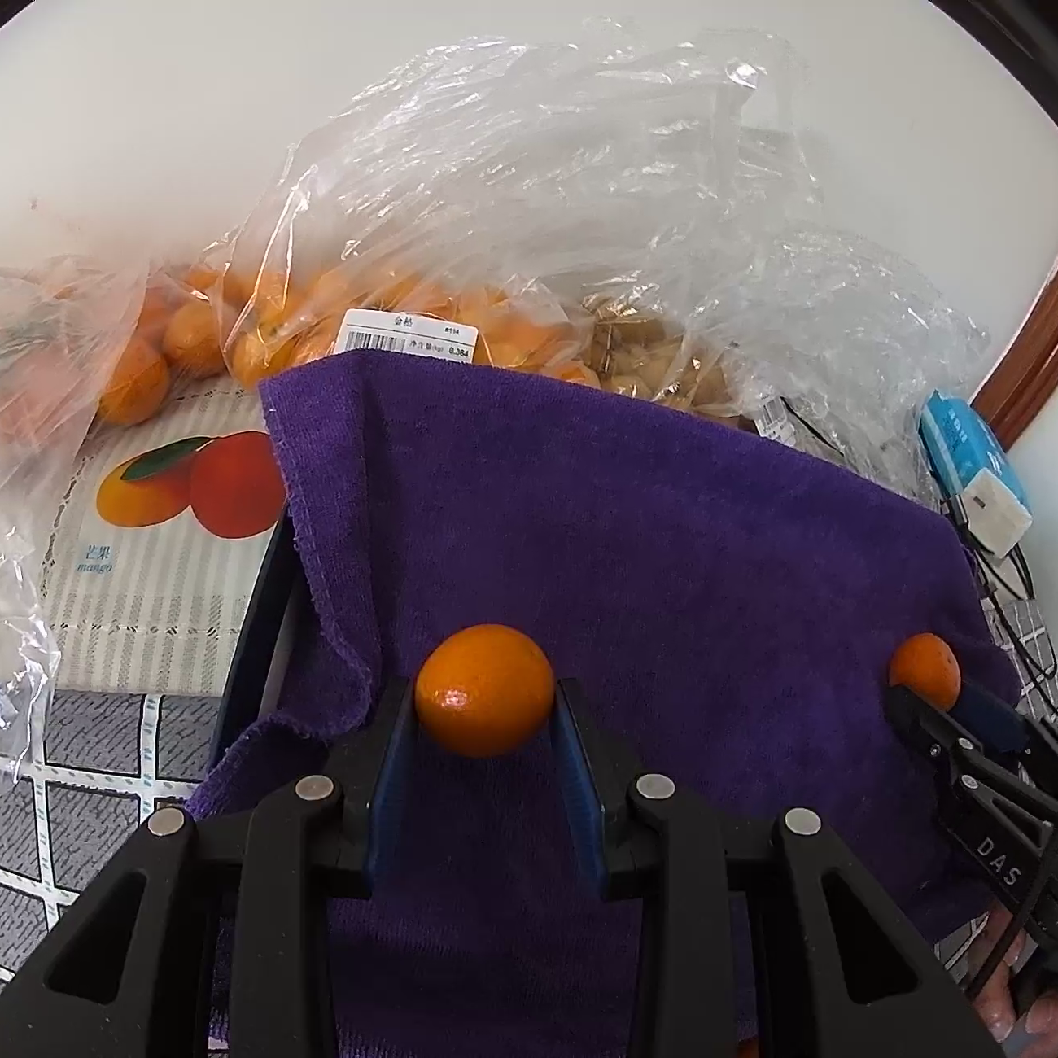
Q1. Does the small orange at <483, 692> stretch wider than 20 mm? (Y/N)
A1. Y

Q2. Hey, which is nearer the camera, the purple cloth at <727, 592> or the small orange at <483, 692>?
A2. the small orange

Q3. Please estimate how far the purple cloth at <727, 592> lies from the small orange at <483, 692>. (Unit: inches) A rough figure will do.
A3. around 5 in

